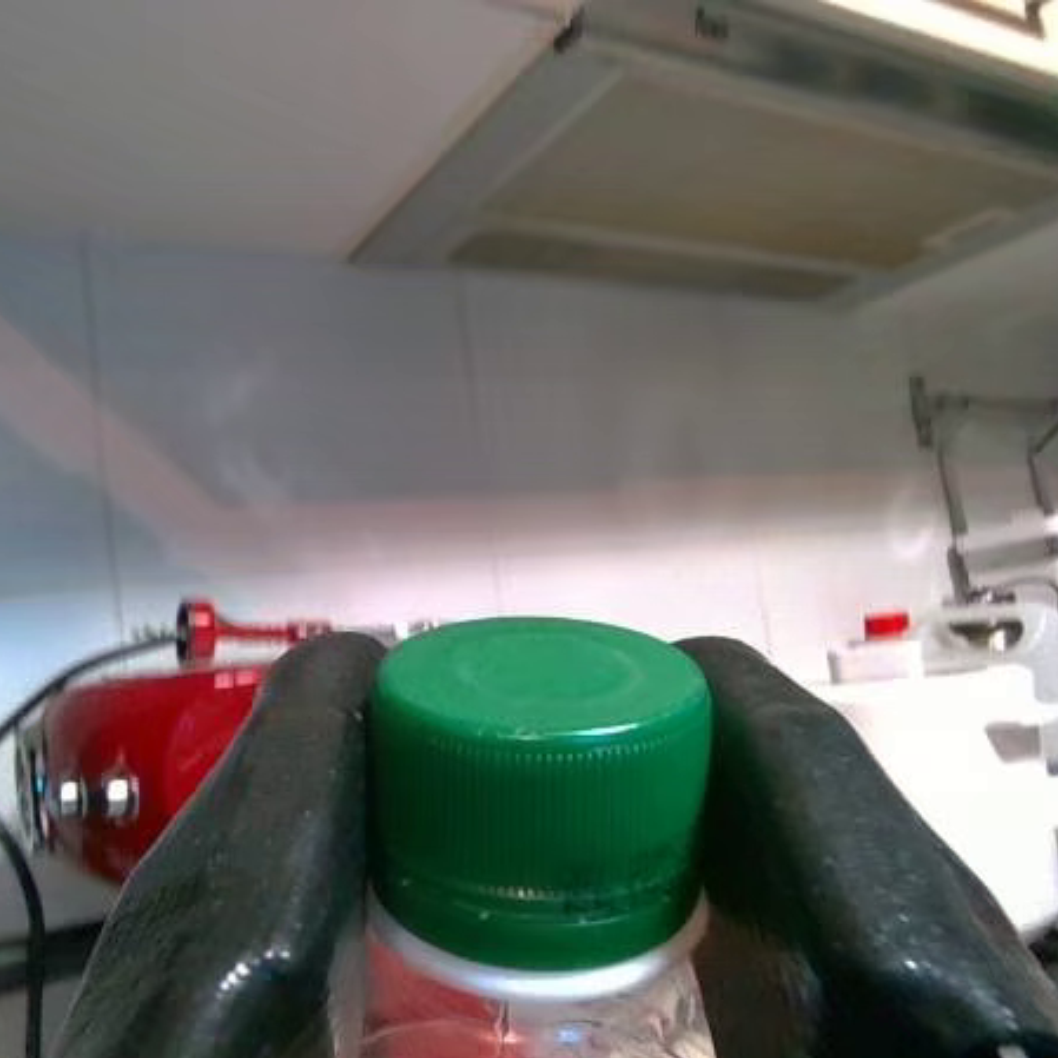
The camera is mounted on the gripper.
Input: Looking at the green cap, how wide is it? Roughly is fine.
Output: About 1 inch, judging by the image.
